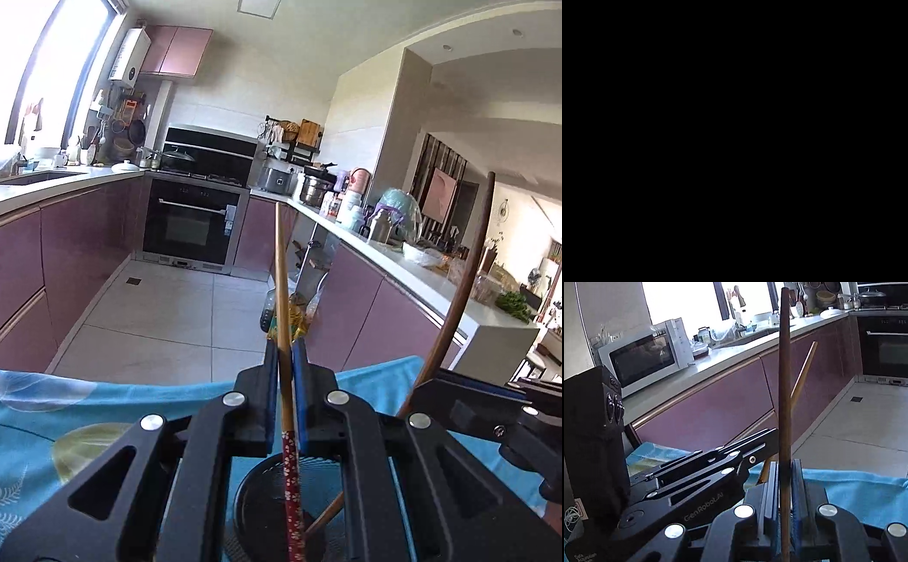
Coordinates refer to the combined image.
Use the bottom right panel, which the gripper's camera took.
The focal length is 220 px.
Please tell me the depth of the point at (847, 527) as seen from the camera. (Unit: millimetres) 63mm.
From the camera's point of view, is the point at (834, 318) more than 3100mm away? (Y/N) N.
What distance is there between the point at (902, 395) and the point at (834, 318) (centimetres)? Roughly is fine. 99cm.
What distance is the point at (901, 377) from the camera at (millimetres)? 1783mm.
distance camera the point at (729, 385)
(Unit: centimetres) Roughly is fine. 105cm.
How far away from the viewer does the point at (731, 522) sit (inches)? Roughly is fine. 3in.
